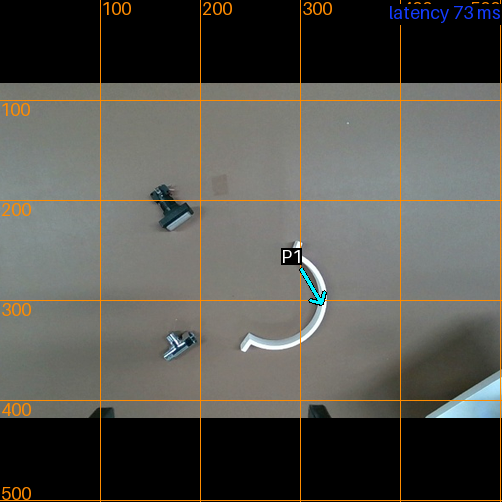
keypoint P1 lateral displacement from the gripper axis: 14.9cm to the right.
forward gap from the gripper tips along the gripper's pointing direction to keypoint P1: 35.9cm.
